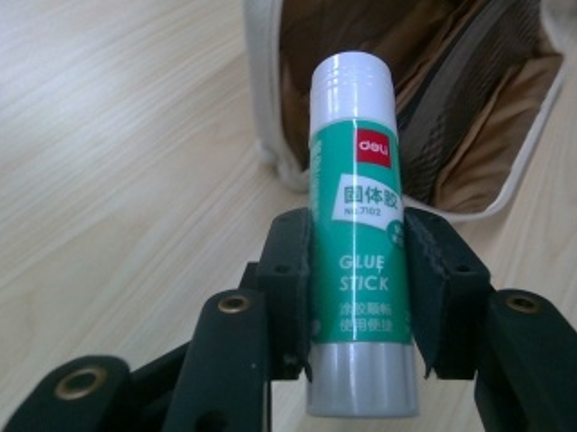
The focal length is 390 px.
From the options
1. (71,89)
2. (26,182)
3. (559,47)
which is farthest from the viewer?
(559,47)

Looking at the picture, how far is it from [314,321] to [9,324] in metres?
0.14

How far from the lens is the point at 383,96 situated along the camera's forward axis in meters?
0.12

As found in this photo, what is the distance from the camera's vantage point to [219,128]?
0.23m

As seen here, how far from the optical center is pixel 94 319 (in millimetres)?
169

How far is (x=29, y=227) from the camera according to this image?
0.20 metres

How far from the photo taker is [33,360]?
160 millimetres

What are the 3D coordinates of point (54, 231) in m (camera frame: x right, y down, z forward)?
(-0.110, 0.007, 0.194)

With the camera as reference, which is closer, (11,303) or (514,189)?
(11,303)

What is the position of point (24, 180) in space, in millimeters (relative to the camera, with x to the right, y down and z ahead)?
(-135, -18, 211)

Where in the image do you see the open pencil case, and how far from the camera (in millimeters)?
[478, 116], 227 millimeters

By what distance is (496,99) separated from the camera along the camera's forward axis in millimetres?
237

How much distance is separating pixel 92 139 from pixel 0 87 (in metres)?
0.08

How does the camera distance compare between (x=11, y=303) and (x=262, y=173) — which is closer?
(x=11, y=303)

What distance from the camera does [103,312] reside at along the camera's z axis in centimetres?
17.1

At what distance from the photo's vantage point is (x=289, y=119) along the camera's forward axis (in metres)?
0.17
